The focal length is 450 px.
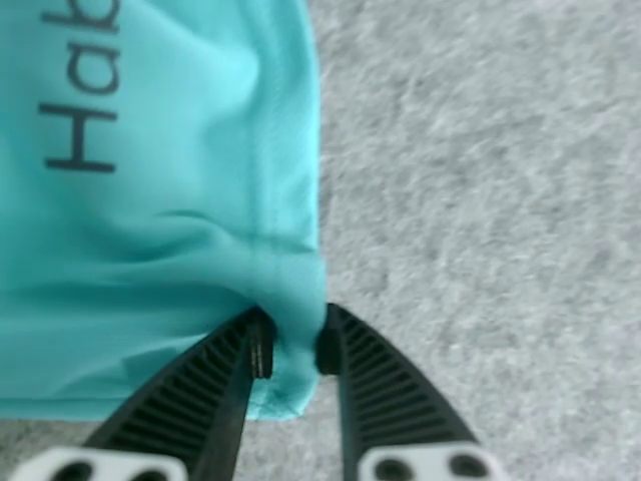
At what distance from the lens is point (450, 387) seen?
14.2 centimetres

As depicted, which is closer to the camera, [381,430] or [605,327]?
[381,430]

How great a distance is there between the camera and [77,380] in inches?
5.21

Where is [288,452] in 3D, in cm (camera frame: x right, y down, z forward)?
(-0.8, 7.1, 15.1)

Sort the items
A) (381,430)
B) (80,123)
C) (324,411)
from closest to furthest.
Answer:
(381,430), (80,123), (324,411)

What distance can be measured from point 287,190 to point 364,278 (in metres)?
0.037

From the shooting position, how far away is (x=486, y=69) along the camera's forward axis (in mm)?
131

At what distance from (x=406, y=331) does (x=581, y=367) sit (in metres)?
0.053

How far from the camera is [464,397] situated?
142mm

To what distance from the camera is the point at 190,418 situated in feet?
0.285

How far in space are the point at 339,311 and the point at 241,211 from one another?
39 mm

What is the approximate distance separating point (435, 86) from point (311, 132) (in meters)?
0.039

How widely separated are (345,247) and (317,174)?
2.4 cm

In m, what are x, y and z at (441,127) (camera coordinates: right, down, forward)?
(0.038, -0.032, 0.134)

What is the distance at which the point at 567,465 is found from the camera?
0.141 metres

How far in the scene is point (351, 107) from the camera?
136 mm

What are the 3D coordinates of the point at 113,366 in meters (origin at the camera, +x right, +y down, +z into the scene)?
(-0.057, 0.037, 0.131)

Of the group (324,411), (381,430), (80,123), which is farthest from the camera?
(324,411)

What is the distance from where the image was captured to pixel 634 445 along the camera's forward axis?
5.40 inches

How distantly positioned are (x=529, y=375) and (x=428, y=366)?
3.0 centimetres

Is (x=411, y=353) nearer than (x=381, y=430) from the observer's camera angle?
No

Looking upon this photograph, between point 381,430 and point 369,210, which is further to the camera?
point 369,210

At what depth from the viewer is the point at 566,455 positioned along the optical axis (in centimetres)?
14.0
